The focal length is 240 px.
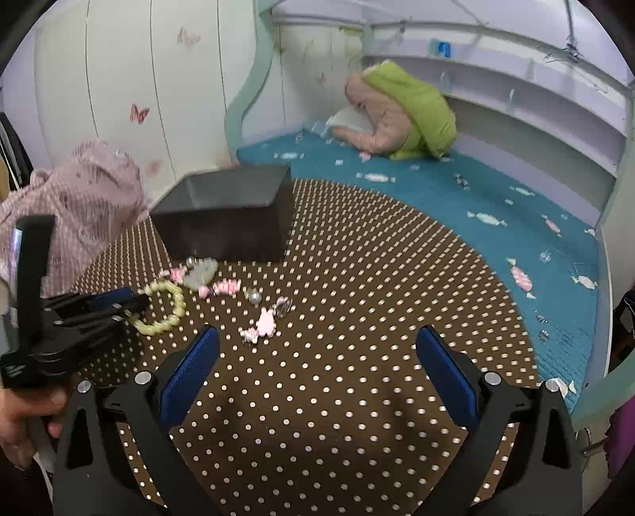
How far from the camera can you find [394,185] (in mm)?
951

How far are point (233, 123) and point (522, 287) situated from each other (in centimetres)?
161.5

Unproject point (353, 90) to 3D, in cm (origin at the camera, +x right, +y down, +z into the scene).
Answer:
(20.6, -96.8, 116.0)

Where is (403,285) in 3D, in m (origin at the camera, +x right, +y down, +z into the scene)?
(0.079, 0.025, 0.214)

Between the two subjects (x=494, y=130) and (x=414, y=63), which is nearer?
(x=494, y=130)

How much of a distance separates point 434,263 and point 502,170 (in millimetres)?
1448

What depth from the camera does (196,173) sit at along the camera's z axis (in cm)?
27.6

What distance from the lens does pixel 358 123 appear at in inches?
48.43

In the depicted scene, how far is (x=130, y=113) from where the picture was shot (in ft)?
2.82

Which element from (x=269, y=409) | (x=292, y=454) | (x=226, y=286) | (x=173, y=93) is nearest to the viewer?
(x=292, y=454)

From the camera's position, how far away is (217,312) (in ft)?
0.66

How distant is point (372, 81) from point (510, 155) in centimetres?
91.5

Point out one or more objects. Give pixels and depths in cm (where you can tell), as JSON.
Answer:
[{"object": "teal cover", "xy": [496, 222], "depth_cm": 73.9}, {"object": "bracelet", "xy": [169, 308]}, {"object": "round table", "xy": [357, 318], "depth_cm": 19.3}, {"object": "pink charm", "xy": [264, 324], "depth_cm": 18.5}]

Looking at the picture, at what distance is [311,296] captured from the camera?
8.35 inches

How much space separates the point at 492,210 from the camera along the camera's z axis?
0.80m

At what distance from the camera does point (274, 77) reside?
123.5 cm

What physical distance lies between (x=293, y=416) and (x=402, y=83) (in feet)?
4.73

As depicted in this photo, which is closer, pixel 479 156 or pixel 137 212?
pixel 137 212
